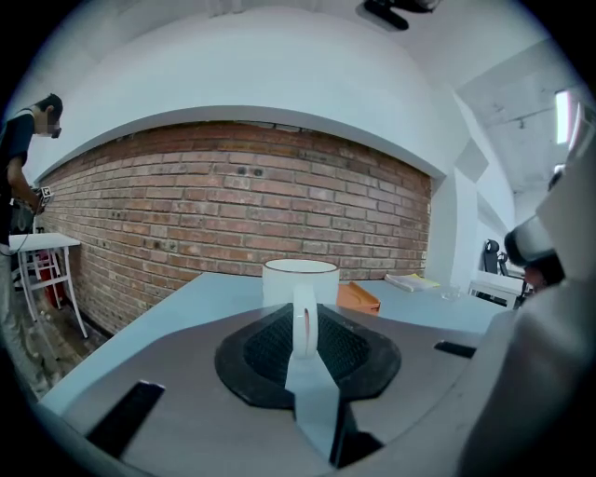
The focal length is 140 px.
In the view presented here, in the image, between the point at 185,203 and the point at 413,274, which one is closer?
the point at 185,203

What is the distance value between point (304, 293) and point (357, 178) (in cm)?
66.4

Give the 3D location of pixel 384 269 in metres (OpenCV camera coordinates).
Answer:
(0.443, 0.171, 0.668)

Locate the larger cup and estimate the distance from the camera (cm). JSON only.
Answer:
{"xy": [300, 279], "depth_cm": 11.0}

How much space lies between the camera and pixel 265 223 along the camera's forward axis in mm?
561

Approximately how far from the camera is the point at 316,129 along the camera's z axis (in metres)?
0.514

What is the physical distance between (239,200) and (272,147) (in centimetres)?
27.1

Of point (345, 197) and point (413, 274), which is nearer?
point (345, 197)

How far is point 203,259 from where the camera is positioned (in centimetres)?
52.3

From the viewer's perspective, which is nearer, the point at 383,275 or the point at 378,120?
the point at 378,120

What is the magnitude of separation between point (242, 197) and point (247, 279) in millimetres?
332

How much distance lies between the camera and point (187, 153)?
0.481 m

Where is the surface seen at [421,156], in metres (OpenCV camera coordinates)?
(0.622, -0.418, 0.528)

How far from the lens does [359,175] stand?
619mm

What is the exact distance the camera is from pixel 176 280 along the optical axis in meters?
0.502

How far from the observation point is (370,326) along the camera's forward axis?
6.8cm

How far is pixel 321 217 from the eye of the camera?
0.598 meters

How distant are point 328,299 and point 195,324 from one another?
0.965 ft
